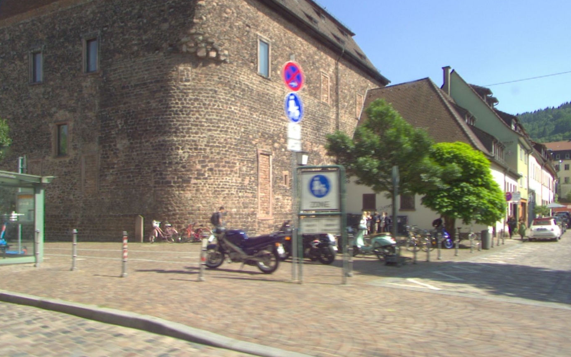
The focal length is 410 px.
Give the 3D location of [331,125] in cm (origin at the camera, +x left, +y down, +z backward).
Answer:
(-349, -387, -3221)

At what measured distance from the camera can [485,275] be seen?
1031 cm

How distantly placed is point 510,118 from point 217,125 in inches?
1229

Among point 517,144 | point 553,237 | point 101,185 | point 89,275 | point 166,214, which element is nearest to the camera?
point 89,275

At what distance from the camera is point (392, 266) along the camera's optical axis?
11684mm

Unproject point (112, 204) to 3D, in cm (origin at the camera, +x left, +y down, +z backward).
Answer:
(991, 144, -2254)

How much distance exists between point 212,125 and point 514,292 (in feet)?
55.5

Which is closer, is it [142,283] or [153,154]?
[142,283]

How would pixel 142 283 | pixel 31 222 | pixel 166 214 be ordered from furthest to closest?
pixel 166 214, pixel 31 222, pixel 142 283

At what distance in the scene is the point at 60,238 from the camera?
2390 centimetres

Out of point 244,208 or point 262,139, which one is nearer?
point 244,208

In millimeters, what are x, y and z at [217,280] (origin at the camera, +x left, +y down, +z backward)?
(1351, 1918, -7795)

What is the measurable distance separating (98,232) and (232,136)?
948 centimetres

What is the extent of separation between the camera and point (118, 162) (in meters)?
22.6

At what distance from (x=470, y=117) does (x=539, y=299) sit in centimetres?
3324

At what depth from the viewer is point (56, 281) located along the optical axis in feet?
24.2

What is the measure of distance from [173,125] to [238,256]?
13.9 metres

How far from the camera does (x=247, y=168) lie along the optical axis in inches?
922

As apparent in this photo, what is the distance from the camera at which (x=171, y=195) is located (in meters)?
21.0

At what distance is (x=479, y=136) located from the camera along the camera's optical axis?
34.0m

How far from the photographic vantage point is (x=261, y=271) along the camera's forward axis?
922cm

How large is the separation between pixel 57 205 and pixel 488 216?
24.6 m
